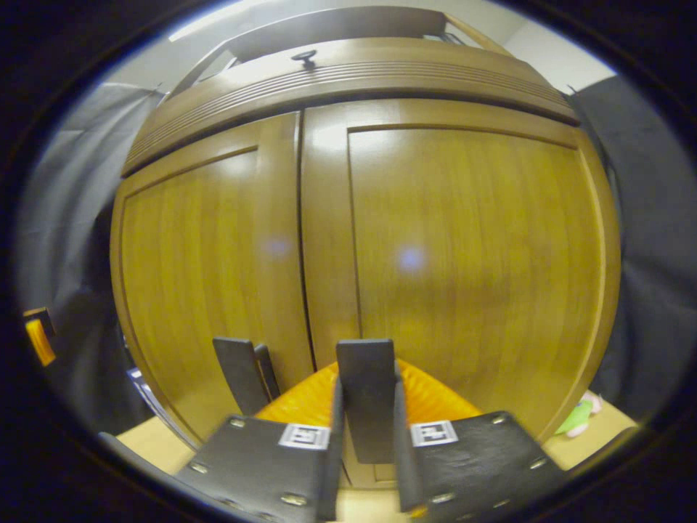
In this photo, does the surface at (234, 193) lie less than 10 centimeters from the point the shot was taken from?
A: No
B: Yes

A: No

Give me the depth of the surface at (383, 320).
A: 15 centimeters
B: 22 centimeters
C: 33 centimeters

A: 15 centimeters

Give me the depth of the surface at (422, 407).
A: 12 centimeters
B: 8 centimeters
C: 18 centimeters
D: 26 centimeters

B: 8 centimeters

Find the depth of the surface at (218, 329).
A: 17 centimeters
B: 24 centimeters

A: 17 centimeters

Please determine how far apart the surface at (284, 380) and the surface at (234, 193) are.
A: 26 centimeters
B: 17 centimeters

B: 17 centimeters

Tell me the distance from the viewpoint to the surface at (233, 119).
A: 15 centimeters
B: 23 centimeters

A: 15 centimeters

What's the depth of the surface at (539, 399) in this frame?
A: 13 centimeters
B: 7 centimeters
C: 4 centimeters

A: 13 centimeters

Is the surface at (284, 380) less than 10 centimeters away from where the picture was taken?
A: No
B: Yes

A: No

